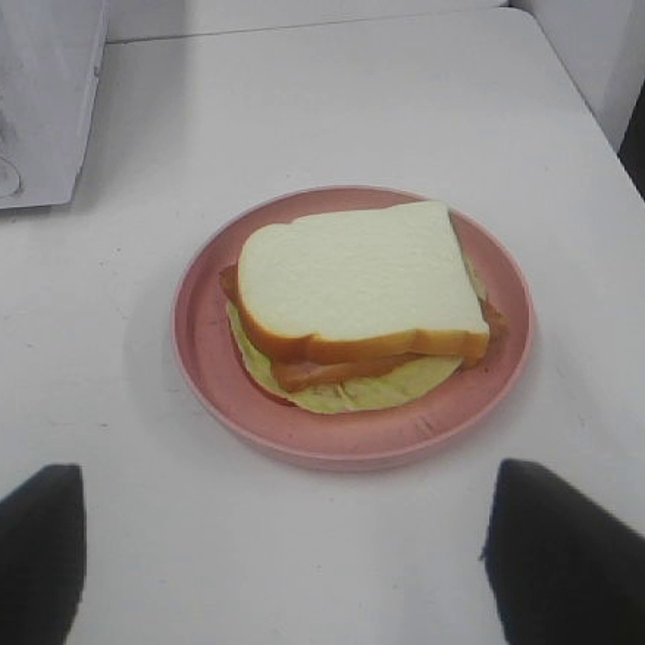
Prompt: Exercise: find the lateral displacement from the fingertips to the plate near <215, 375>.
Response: left 3.6cm

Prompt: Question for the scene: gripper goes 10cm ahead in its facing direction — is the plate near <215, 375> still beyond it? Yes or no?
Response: yes

